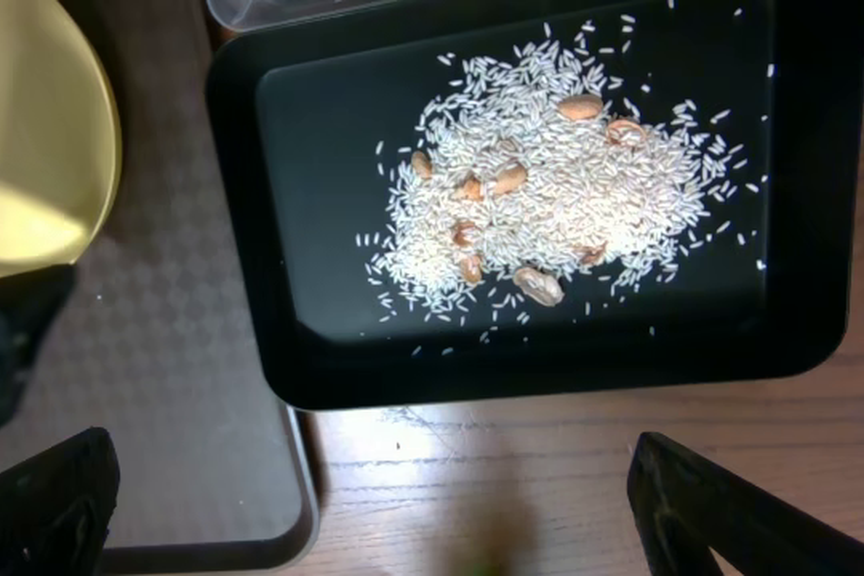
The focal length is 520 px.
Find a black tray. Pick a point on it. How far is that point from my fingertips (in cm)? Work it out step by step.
Where the fingertips would meet: pixel (365, 476), depth ≈ 9.5 cm
Black tray: pixel (324, 85), depth ≈ 26.7 cm
Ahead = object depth − fingertip depth = 26.7 − 9.5 = 17.2 cm
Right of the fingertips ≈ -2.2 cm
Down from the fingertips ≈ -13.8 cm
Distance = √(ahead² + right² + down²) = √(17.2² + (-2.2)² + (-13.8)²) = 22.2 cm
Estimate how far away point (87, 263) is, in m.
0.313
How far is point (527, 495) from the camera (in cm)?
31.6
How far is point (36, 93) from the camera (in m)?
0.289
